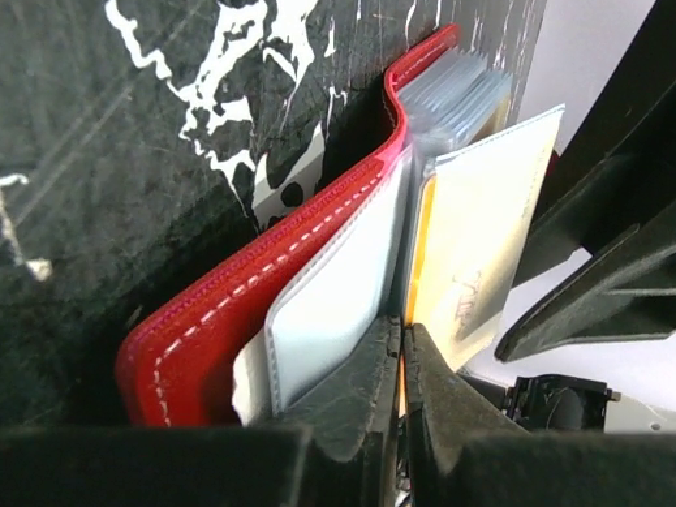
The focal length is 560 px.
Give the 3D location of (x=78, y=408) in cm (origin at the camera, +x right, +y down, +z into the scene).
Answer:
(-3.0, 1.8, 7.0)

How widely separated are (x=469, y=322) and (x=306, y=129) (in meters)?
0.09

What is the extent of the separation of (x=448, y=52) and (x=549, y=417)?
35.4 cm

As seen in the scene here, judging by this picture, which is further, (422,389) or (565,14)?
(565,14)

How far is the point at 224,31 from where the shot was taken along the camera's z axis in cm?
7.5

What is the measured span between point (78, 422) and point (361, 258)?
5.6 cm

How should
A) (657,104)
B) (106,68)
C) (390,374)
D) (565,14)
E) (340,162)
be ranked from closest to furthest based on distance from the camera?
(106,68)
(390,374)
(340,162)
(657,104)
(565,14)

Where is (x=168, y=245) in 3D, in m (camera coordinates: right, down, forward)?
(-0.022, -0.001, 0.078)

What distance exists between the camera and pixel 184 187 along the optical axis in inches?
3.03

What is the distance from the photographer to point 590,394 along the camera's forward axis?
440 millimetres

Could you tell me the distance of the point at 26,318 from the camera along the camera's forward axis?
59mm

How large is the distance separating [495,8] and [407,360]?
20.5 cm

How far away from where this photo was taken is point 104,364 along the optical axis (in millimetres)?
73

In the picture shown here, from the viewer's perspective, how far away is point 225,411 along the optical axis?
3.34 inches

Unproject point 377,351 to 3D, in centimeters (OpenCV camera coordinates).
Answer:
(0.8, 2.0, 11.6)

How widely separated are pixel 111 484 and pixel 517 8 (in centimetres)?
36.0

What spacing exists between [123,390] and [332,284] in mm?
41

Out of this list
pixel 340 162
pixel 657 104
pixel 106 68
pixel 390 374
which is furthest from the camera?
pixel 657 104

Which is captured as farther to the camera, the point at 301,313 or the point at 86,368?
the point at 301,313

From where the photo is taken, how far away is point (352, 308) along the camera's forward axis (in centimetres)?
11.3

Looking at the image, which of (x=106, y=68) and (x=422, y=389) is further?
(x=422, y=389)

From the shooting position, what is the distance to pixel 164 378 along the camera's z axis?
0.233 ft

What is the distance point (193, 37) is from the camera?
0.07 meters
